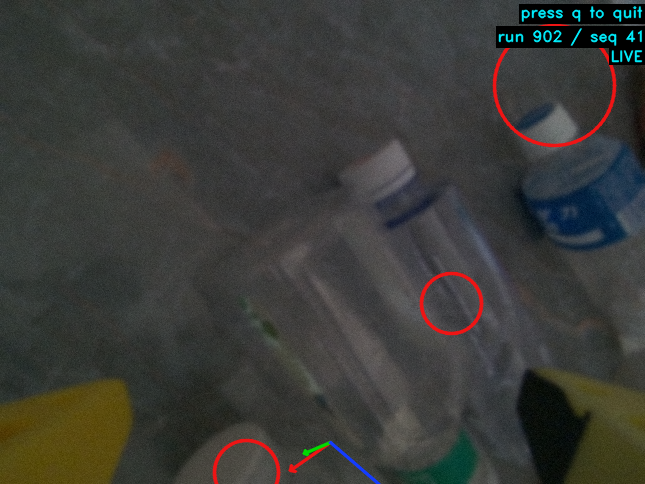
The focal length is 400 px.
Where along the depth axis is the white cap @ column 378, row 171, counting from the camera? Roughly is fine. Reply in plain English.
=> The white cap @ column 378, row 171 sits about 17 cm away.
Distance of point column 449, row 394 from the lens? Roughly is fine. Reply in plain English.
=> It's roughly 16 cm from the lens.
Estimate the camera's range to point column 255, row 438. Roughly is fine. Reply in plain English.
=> About 14 cm from the camera.
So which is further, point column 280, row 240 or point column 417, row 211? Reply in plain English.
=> Point column 417, row 211 is further.
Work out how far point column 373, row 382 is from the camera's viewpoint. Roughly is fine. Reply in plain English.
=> 14 cm from the camera.
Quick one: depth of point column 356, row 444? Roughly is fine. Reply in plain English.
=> The depth is 15 cm.
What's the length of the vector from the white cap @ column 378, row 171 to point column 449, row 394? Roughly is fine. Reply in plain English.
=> Around 10 cm, point to point.
